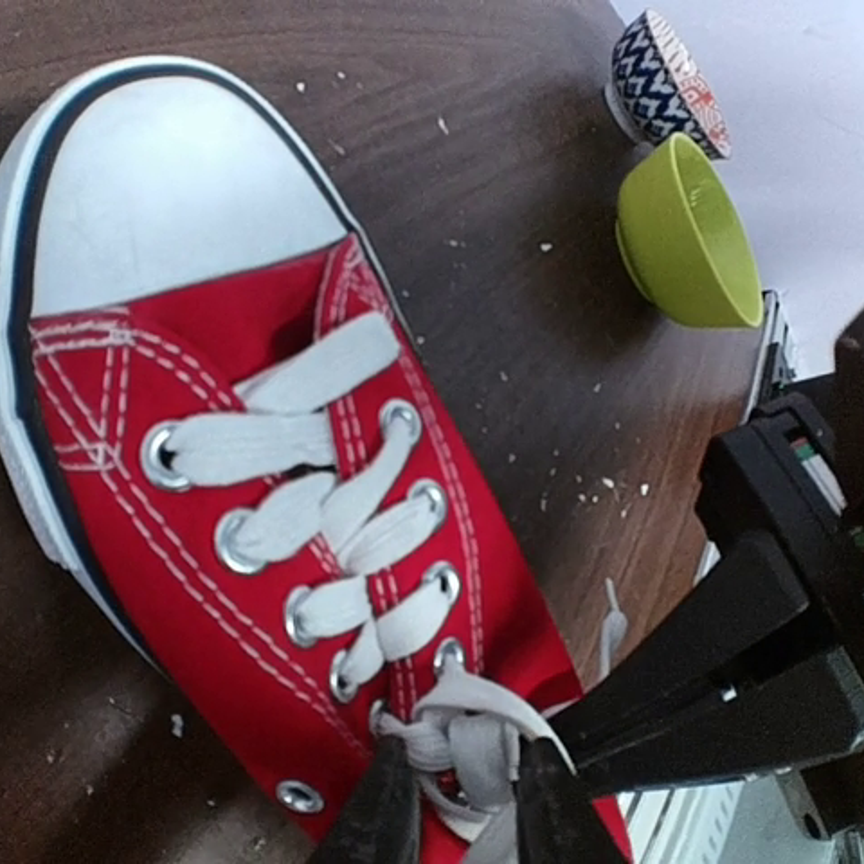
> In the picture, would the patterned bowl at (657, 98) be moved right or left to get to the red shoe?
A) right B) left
B) left
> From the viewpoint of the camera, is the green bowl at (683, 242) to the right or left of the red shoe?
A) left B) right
B) right
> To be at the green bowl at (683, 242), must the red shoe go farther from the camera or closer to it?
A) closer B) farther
B) farther
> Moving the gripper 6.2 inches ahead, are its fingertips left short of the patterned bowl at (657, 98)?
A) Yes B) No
A) Yes
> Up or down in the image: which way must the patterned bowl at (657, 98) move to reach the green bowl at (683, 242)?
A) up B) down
B) down
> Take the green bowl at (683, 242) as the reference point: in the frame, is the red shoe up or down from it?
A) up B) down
B) down
